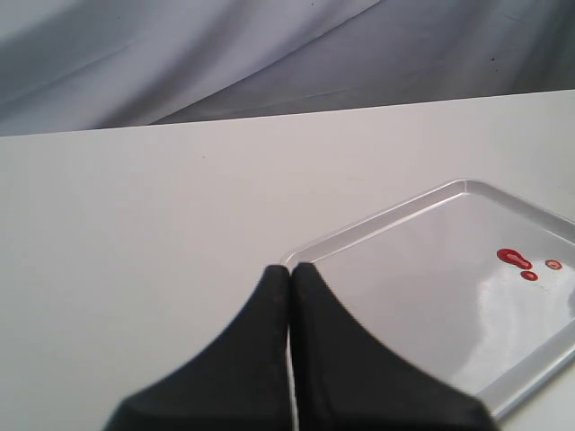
distance camera to the surface at <506, 56> ... 51.6 in
depth order the red sauce at <516, 260> vs the surface at <83, 137> - farther ... the surface at <83, 137>
3D distance between the tray at <432, 331> and the red sauce at <516, 260> ... 4.6 in
line length the surface at <130, 60> to the surface at <229, 245> ... 33.2 in
deeper object, the tray at <432, 331> vs the surface at <431, 385> ... the tray at <432, 331>
the surface at <130, 60> z distance from camera ... 43.4 in
Euclidean distance the surface at <484, 203> to the surface at <83, 137> ... 22.1 in
camera-to-surface at <229, 245> distance ... 16.9 in
